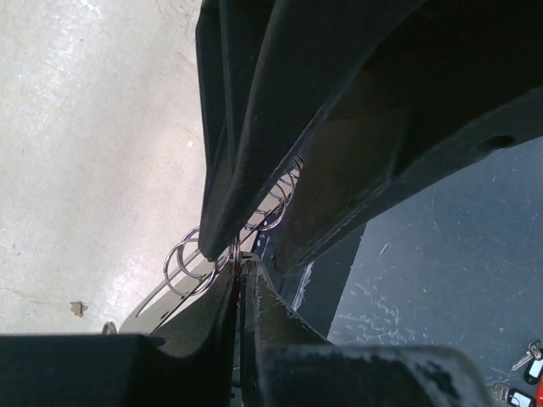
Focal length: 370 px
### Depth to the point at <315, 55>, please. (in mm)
64

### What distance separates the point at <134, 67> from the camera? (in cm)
35.4

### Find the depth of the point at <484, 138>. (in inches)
3.1

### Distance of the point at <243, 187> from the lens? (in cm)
9.4

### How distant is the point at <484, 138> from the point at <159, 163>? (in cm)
32.5

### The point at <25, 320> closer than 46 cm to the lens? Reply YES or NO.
YES.

